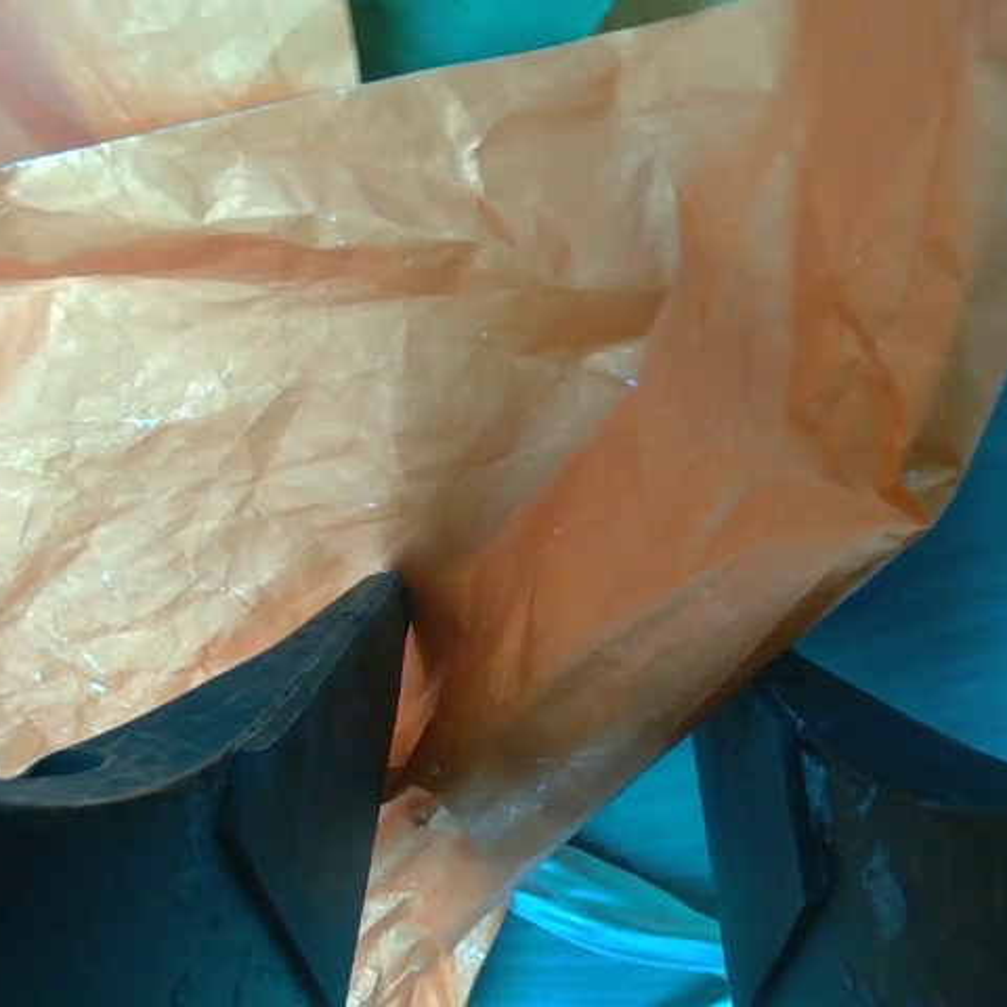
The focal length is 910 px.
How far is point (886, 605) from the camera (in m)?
0.135
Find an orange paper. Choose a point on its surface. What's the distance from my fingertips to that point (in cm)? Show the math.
Where the fingertips would meet: pixel (540, 609), depth ≈ 14.9 cm
Orange paper: pixel (544, 326), depth ≈ 13.8 cm
Forward = object depth − fingertip depth = 13.8 − 14.9 = -1.1 cm
Right of the fingertips ≈ 0.1 cm
Down from the fingertips ≈ -4.4 cm
Distance = √(forward² + right² + down²) = √((-1.1)² + 0.1² + (-4.4)²) = 4.5 cm
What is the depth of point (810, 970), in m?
0.076
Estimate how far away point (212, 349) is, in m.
0.156
